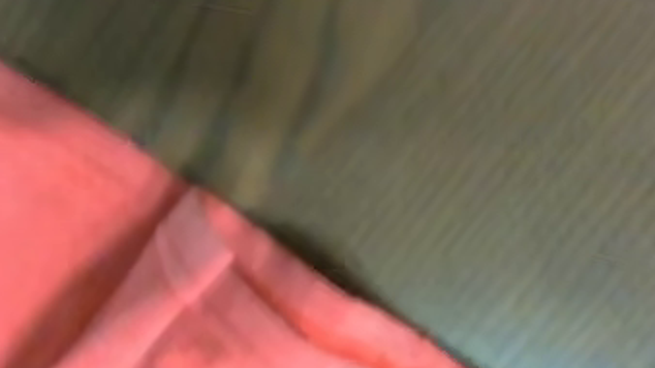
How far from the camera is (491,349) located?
0.660ft

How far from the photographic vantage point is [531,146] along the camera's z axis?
0.203 m

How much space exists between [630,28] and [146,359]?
0.594 feet

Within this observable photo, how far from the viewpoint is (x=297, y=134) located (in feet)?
0.665

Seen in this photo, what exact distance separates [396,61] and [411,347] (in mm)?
90

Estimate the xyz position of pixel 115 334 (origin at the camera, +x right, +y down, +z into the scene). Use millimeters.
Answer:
(-71, 50, 199)

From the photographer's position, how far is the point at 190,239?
7.90 inches

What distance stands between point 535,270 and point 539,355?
0.027 meters

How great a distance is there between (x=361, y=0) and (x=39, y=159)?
11.6cm

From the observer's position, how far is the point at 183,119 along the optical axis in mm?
203

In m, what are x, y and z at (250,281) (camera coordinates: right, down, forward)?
(-0.025, 0.032, 0.200)

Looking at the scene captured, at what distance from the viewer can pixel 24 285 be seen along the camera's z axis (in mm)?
200

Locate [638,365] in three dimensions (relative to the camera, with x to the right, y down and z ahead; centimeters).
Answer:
(9.5, 5.6, 20.1)

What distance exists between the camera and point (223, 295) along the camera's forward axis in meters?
0.200

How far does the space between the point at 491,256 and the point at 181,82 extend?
0.112 meters

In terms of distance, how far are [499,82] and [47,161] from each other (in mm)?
146

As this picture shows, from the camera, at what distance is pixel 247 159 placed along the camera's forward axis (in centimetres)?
20.2

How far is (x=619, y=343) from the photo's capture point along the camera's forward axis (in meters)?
0.201
